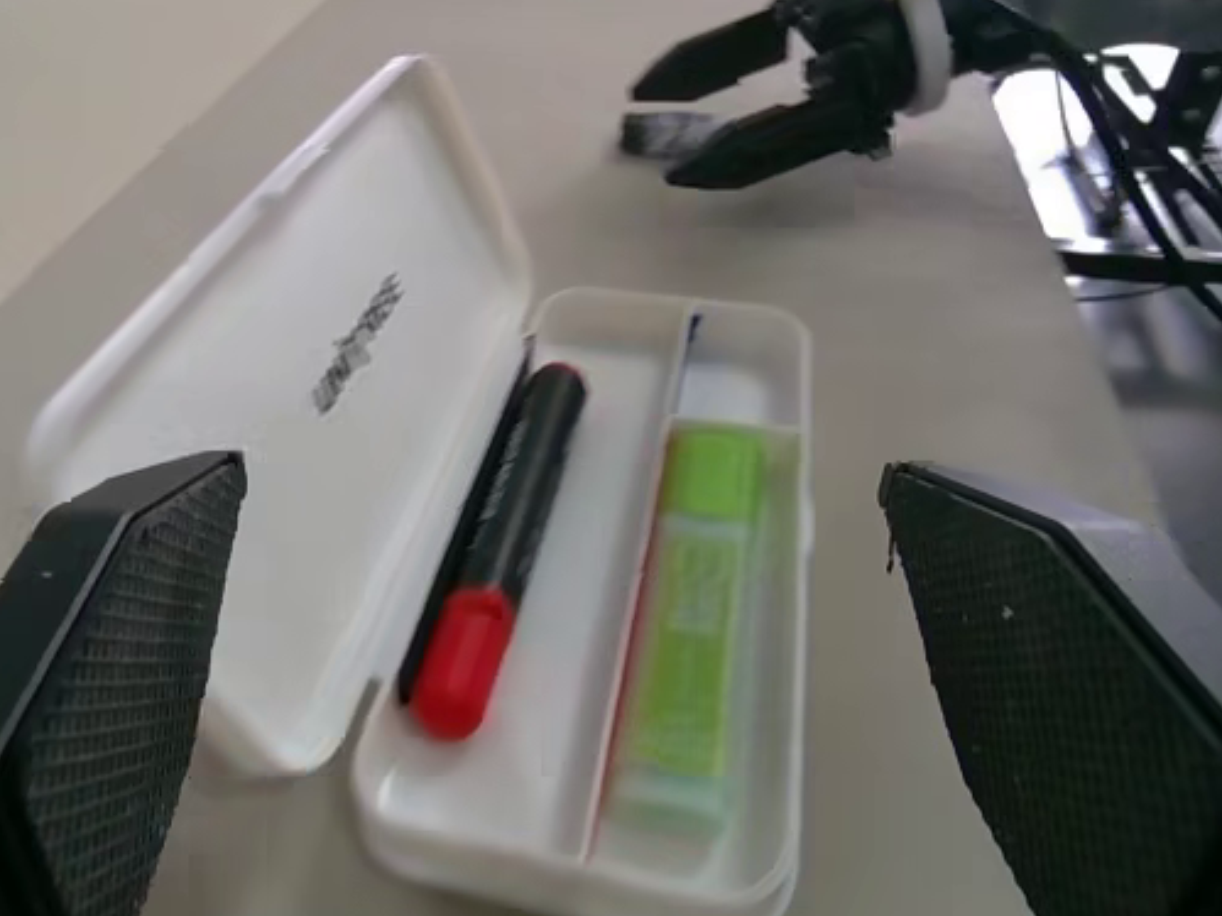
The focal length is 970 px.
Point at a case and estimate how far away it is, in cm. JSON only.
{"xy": [341, 336], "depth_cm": 23.2}
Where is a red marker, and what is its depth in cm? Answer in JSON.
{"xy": [478, 618], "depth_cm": 22.9}
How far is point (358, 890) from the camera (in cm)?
19.7
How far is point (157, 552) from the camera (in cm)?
7.8
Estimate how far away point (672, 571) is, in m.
0.25
